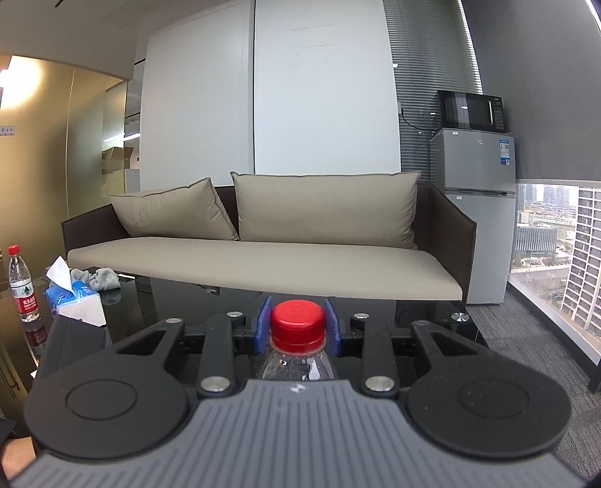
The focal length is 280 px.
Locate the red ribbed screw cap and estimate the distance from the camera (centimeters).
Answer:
[298,325], 12.1 centimeters

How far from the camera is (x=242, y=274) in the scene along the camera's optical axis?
921mm

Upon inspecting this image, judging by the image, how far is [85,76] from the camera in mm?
2438

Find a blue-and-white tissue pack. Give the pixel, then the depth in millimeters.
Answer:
(75,300), 387 millimeters

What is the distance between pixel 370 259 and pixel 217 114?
1455 millimetres

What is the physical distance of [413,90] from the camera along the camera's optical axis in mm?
1744

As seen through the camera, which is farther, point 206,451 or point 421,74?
point 421,74

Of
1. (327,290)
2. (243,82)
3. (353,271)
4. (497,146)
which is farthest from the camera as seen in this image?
(243,82)

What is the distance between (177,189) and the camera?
146.5cm

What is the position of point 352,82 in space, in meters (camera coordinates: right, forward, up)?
(0.345, 1.503, 0.954)

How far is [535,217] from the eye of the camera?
1.13 m

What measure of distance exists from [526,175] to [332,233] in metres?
1.17

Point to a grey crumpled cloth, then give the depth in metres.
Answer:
[100,280], 0.632 metres

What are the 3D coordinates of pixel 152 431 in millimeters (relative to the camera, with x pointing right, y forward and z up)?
(-28, 38, -37)

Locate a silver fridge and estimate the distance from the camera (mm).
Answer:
(477, 210), 1326 mm

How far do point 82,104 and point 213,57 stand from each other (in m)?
2.43

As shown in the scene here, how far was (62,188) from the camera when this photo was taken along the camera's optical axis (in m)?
2.46

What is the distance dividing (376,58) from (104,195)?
3.74 metres

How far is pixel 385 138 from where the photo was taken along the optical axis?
151.6 centimetres

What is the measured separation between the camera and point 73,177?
263.6 centimetres
